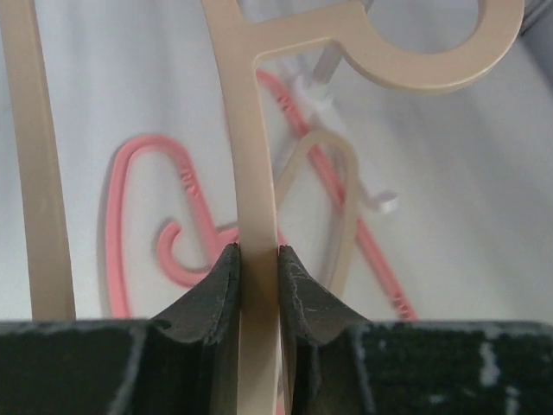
The camera's distance to the point at <115, 37> comes out to 476 mm.
Depth comparison of the point at <174, 98> and the point at <125, 283>: the farther is the point at <174, 98>.
The estimated distance from the point at <180, 103> to the point at <174, 98> is 10 mm.
In camera coordinates, the point at <412, 145> has a depth of 536 mm.
The range from the camera to the point at <180, 103> is 457 mm.
The extra depth of the point at <496, 104> over the point at <333, 266> is 217 mm.
The point at <115, 37> and the point at <412, 145> sit about 430 mm from each other.
